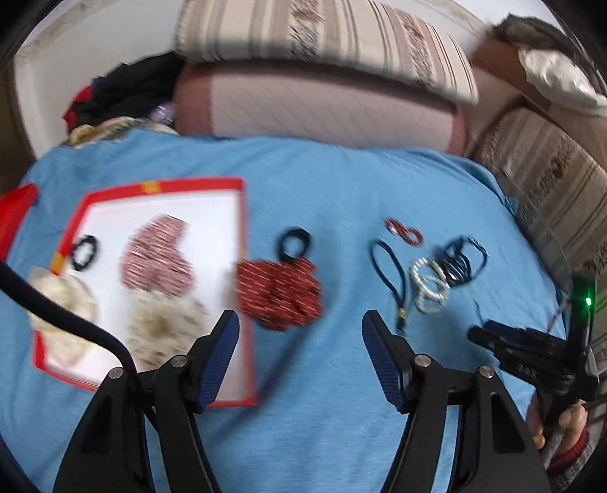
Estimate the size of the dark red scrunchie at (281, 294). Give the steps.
Real span ≈ 6.5 cm
Edge pixels: (276, 262), (281, 331)
Apparent span = √((281 - 276)² + (331 - 262)²) = 69 px
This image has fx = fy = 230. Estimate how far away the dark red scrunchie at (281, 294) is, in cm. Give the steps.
Distance = focal length · real span / apparent span = 230 · 6.5 / 69 = 21.7 cm
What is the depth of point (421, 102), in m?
0.436
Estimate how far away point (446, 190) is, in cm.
42.5
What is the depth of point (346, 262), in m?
0.264
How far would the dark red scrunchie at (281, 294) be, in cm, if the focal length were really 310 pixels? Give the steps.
Distance = focal length · real span / apparent span = 310 · 6.5 / 69 = 29.2 cm
